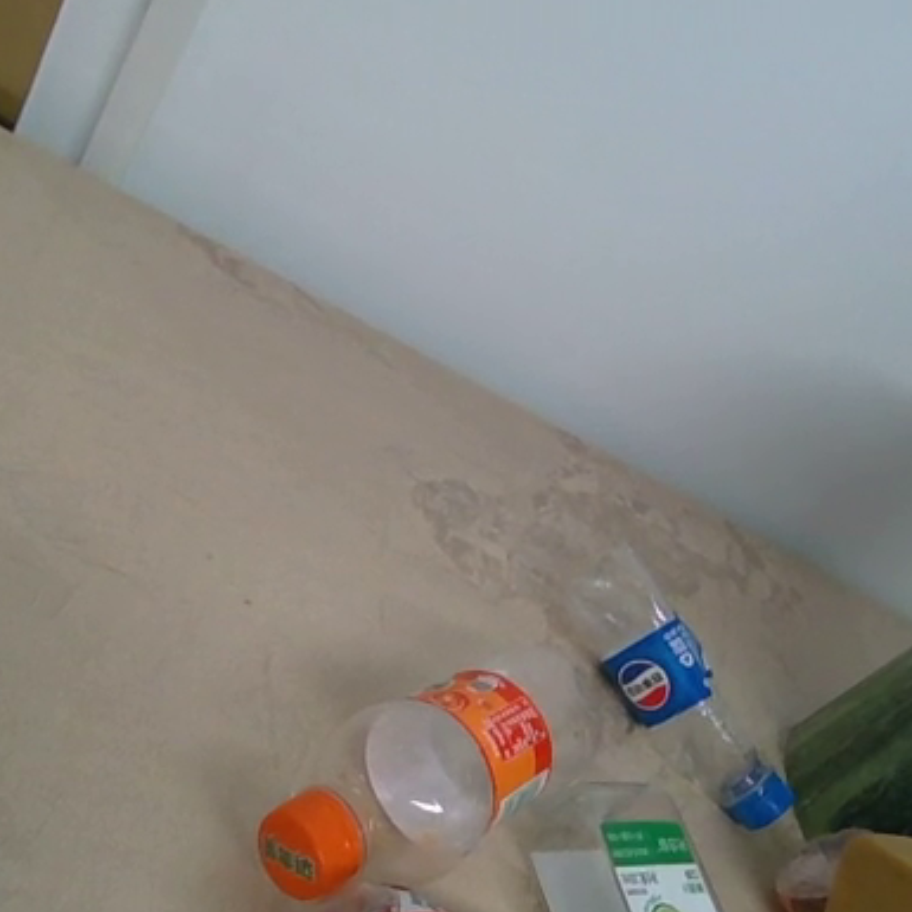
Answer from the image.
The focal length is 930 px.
**Claim one: the blue-labelled bottle at 650,654 sits left of the orange-cap bottle at 444,761. Claim two: the blue-labelled bottle at 650,654 sits right of the orange-cap bottle at 444,761. Which claim is true, the second claim or the first claim?
1. the second claim
2. the first claim**
1

**If the blue-labelled bottle at 650,654 slides left in the image, does the sideways gap between it and the orange-cap bottle at 444,761 get smaller?
1. yes
2. no**
1

**At a constant speed, which of the blue-labelled bottle at 650,654 or the orange-cap bottle at 444,761 would the camera reach sooner if heading straight for it?
1. the blue-labelled bottle
2. the orange-cap bottle**
2

**Using a heat-style depth colormap where near is light and far is dark, would the blue-labelled bottle at 650,654 or the orange-cap bottle at 444,761 be the darker patch? Choose the orange-cap bottle at 444,761 or the blue-labelled bottle at 650,654.
1. the orange-cap bottle
2. the blue-labelled bottle**
2

